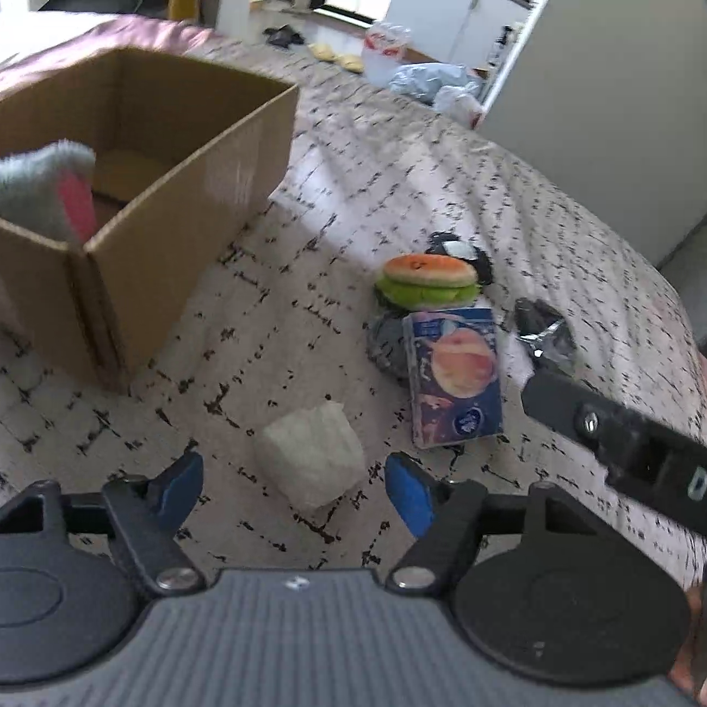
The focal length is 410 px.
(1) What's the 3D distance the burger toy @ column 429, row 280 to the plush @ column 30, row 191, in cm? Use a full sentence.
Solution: The plush @ column 30, row 191 lies at a distance from the burger toy @ column 429, row 280 of about 20.1 cm.
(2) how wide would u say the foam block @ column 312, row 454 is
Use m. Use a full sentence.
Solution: From the image, the width of the foam block @ column 312, row 454 is estimated at 0.046 m.
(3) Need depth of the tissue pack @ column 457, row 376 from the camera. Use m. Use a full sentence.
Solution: The distance from the camera to the tissue pack @ column 457, row 376 is 0.194 m.
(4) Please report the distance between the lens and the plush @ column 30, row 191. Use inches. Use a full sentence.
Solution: In this image, the depth of the plush @ column 30, row 191 is roughly 5.1 in.
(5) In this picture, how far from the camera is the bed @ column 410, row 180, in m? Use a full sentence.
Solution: Along the camera's viewing axis, the bed @ column 410, row 180 is 0.346 m out.
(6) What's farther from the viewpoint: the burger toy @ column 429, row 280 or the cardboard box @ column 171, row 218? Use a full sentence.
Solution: Between the burger toy @ column 429, row 280 and the cardboard box @ column 171, row 218, the one lying at greater depth is the burger toy.
